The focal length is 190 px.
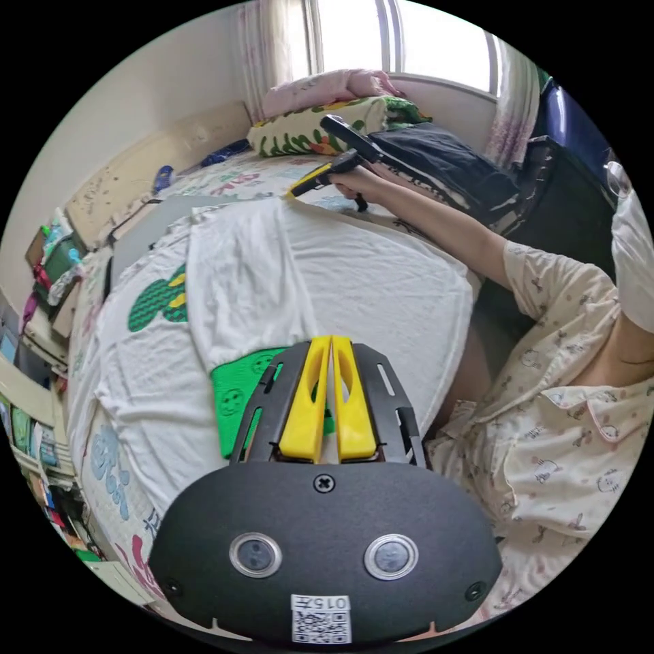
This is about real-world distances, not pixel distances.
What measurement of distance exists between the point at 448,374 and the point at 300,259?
313 mm

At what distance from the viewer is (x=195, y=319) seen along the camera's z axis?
0.285 metres

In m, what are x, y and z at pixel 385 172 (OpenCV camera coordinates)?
(0.173, -0.517, 0.471)

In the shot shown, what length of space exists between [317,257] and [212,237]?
0.315 m

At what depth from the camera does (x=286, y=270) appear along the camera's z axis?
0.327m

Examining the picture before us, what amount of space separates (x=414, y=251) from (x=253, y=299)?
1.049 ft

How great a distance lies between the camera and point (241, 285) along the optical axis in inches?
12.43

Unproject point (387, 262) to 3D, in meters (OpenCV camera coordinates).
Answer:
(0.104, -0.130, 0.328)

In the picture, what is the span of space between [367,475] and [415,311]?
269mm

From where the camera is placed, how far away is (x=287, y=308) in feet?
0.938

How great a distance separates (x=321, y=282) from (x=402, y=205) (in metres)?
0.272

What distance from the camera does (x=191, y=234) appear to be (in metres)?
0.431

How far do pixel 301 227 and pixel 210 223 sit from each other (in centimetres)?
31.0

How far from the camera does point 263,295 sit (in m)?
0.302

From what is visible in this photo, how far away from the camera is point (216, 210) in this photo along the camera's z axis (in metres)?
0.477

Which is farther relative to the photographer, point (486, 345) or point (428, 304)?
point (486, 345)

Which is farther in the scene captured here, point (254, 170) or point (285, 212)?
point (254, 170)

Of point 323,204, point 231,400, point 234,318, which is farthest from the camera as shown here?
point 323,204

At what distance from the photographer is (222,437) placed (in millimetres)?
169

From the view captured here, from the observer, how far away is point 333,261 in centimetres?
33.4

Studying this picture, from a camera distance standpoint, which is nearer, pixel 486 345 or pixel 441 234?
pixel 441 234

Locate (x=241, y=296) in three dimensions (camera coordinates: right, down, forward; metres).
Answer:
(-0.154, -0.063, 0.304)

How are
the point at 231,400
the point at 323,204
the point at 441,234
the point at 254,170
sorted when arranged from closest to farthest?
the point at 231,400 < the point at 441,234 < the point at 323,204 < the point at 254,170
